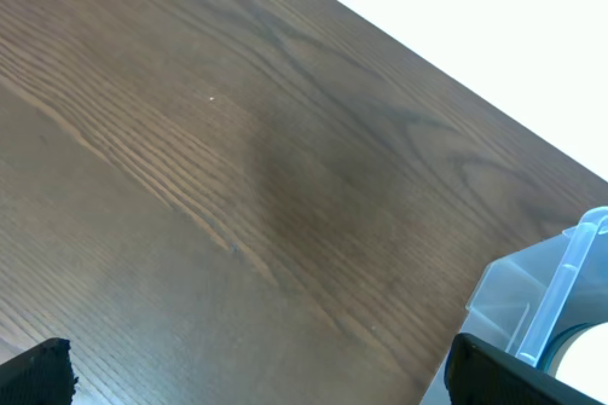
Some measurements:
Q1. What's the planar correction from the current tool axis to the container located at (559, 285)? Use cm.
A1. The gripper should go 22.9 centimeters right and 10.0 centimeters down.

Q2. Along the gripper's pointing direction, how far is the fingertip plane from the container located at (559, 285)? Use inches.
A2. Roughly 6.6 inches ahead of the tips.

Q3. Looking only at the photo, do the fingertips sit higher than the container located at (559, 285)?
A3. No.

